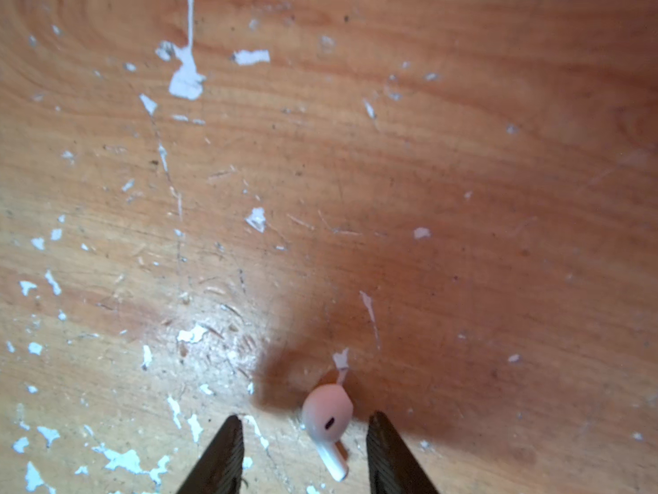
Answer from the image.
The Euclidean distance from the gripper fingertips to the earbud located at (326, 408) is 9 mm.
